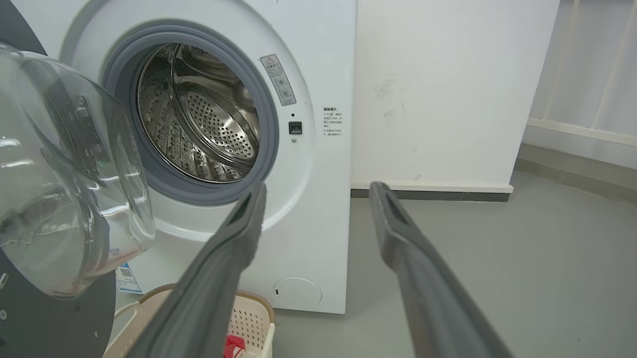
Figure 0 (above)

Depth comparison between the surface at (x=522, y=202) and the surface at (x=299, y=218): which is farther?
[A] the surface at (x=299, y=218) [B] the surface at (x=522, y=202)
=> [B]
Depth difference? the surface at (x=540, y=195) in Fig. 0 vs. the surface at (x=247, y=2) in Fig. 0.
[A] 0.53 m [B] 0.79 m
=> [B]
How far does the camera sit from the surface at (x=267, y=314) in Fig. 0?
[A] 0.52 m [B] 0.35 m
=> [A]
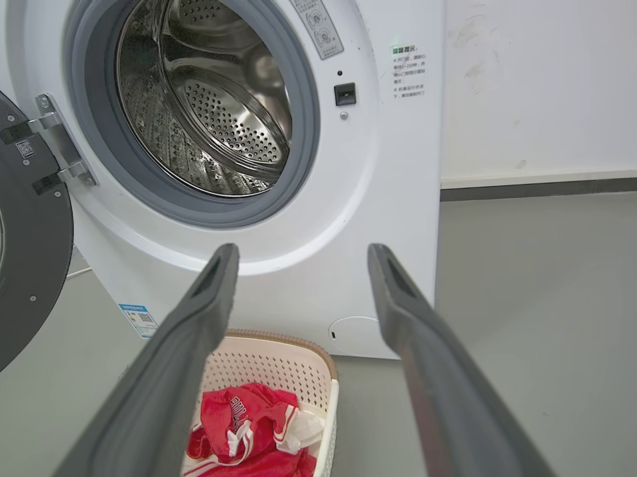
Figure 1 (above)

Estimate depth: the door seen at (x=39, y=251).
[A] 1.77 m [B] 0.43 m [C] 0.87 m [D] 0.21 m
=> [B]
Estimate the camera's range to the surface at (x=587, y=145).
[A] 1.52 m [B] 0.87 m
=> [B]
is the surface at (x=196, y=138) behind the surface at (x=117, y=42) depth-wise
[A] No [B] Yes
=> [B]
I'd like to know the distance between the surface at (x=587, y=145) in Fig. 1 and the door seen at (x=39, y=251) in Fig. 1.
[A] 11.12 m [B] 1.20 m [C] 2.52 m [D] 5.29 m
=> [B]
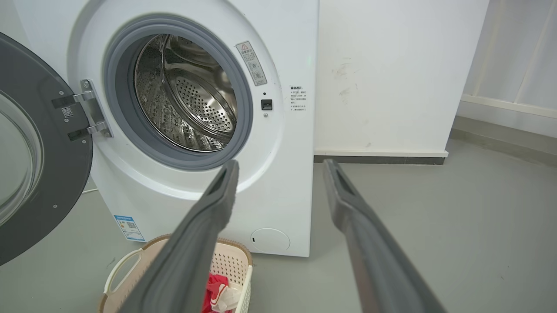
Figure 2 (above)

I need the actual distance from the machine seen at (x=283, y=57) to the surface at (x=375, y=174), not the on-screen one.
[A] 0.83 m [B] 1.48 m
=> [A]
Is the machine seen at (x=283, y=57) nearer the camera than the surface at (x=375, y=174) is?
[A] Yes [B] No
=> [A]
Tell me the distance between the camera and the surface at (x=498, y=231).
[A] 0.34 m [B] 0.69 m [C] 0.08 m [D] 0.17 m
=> [B]
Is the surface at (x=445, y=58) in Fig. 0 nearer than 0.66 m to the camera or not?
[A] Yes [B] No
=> [B]
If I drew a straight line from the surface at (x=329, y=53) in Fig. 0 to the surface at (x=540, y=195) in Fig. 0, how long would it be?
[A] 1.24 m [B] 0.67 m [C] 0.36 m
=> [A]
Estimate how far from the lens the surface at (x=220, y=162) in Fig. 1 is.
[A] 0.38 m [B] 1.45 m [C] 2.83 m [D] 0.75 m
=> [D]
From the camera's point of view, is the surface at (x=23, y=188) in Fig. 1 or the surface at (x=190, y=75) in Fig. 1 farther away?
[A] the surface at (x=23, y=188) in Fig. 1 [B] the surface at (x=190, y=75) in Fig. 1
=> [B]
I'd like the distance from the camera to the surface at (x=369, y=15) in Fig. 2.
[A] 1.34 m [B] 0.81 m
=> [B]
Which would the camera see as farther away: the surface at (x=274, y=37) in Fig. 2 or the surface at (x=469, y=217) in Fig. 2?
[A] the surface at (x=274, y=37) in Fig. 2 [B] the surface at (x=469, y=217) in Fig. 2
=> [B]
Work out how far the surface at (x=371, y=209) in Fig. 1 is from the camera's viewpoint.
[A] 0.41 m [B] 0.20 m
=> [A]
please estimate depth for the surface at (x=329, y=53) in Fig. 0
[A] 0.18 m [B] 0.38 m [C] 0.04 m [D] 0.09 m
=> [B]
